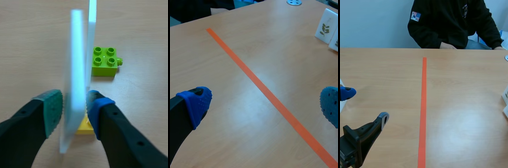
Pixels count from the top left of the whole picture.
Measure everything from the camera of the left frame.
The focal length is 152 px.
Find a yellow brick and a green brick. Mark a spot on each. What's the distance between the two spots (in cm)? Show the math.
Yellow brick: pixel (84, 127), depth ≈ 15.7 cm
Green brick: pixel (105, 67), depth ≈ 18.2 cm
Gap across the image ≈ 7.1 cm
Depth gap = 18.2 − 15.7 = 2.5 cm
Total distance = √(gap across the image² + depth gap²) = √(7.1² + 2.5²) = 7.5 cm
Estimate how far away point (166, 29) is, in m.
0.246
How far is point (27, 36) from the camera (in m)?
0.240
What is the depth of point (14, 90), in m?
0.198
